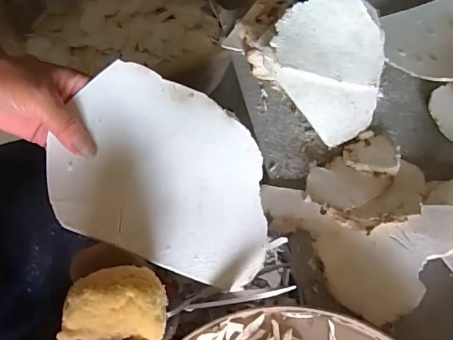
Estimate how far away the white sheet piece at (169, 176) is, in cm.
31.3
